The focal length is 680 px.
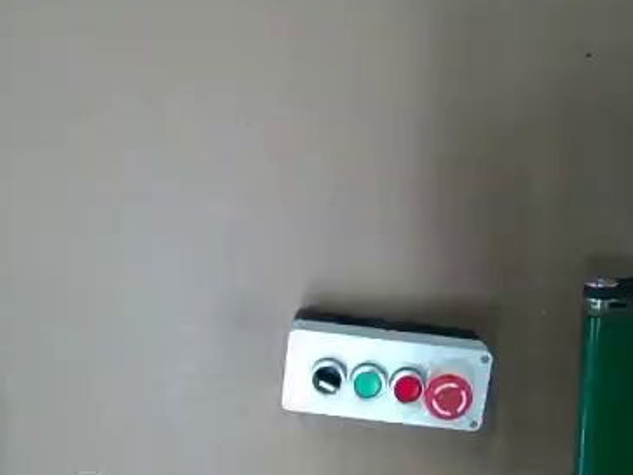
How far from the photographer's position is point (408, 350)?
21.76 inches

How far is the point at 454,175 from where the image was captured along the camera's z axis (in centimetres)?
59.7

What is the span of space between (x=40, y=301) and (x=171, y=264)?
12.6 centimetres

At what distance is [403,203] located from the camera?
1.977ft

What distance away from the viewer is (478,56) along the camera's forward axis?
0.583 metres

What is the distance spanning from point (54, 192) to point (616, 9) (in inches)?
20.20

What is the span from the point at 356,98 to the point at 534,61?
157 mm

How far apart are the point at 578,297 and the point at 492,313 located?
0.080 m

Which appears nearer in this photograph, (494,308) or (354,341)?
(354,341)

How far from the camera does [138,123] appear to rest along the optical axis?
0.601m

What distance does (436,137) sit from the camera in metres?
0.594

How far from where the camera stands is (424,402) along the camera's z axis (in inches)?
21.54

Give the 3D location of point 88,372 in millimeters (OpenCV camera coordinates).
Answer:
(-212, 126, 634)

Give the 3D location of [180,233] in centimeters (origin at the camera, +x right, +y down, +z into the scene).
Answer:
(-12.1, -0.3, 61.3)

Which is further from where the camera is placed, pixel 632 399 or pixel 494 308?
pixel 494 308

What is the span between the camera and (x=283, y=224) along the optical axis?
1.997ft

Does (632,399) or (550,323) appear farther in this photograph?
(550,323)
